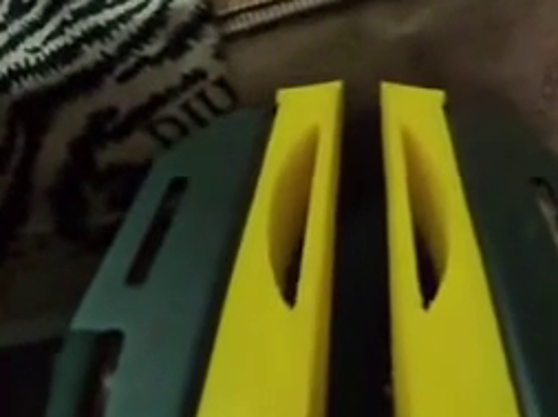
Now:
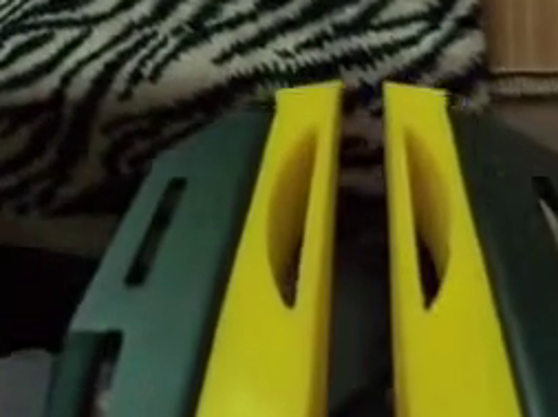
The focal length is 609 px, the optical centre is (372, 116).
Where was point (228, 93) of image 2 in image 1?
out of view
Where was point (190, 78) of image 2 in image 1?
out of view
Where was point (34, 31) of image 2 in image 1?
out of view
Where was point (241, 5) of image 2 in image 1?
out of view
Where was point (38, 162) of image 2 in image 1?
out of view
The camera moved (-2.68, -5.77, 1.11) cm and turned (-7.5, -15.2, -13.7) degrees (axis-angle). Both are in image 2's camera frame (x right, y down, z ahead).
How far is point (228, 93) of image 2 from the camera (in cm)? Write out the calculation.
In image 1: out of view, so can't triangulate
Estimated depth ≈ 23.3 cm
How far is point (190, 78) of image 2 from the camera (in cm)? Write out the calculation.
In image 1: out of view, so can't triangulate
Estimated depth ≈ 23.7 cm
